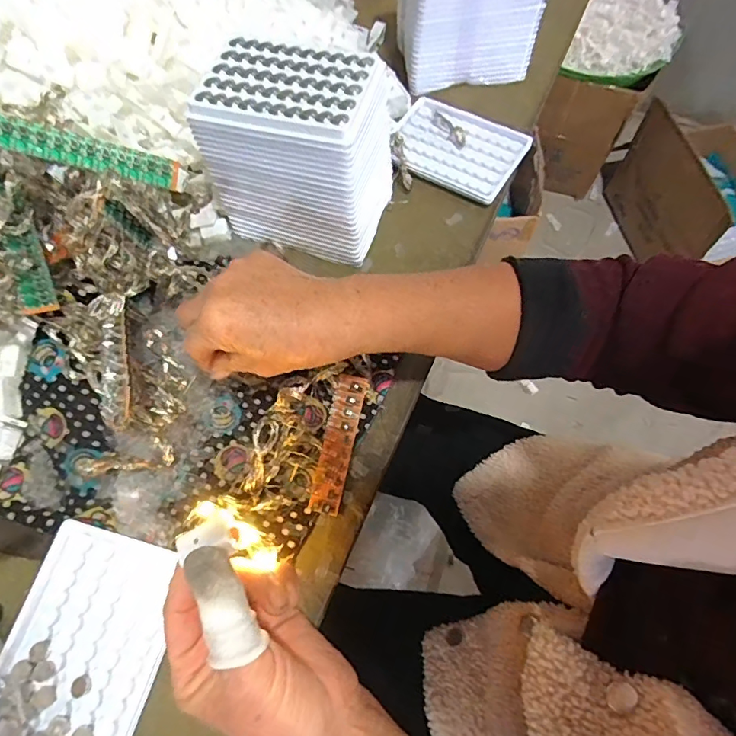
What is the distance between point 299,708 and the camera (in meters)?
0.22

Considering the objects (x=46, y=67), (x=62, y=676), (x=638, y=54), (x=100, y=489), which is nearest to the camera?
(x=62, y=676)

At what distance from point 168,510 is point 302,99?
0.31 meters

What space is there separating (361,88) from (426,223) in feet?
0.46

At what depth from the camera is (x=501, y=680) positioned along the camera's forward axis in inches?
14.35

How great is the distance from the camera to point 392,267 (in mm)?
454

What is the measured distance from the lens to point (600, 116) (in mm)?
1203

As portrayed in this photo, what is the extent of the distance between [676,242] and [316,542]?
1.31 meters

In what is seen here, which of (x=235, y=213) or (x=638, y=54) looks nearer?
(x=235, y=213)

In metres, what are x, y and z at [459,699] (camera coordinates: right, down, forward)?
(0.079, 0.286, 0.403)

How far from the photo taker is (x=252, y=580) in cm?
27.2

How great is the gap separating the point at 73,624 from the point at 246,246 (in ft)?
1.09

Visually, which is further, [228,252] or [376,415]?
[228,252]

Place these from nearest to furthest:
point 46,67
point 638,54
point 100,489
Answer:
point 100,489, point 46,67, point 638,54

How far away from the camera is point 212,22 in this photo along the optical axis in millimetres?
476

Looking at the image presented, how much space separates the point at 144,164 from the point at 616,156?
130.3 centimetres

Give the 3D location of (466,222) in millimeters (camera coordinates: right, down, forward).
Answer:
(94, -138, 472)

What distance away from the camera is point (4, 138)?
1.144 ft

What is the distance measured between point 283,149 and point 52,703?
0.40 metres

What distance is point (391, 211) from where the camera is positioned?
18.72 inches

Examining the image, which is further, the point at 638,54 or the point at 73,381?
the point at 638,54

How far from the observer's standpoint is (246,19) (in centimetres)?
48.4

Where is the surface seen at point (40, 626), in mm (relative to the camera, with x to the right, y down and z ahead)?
(-208, 165, 305)
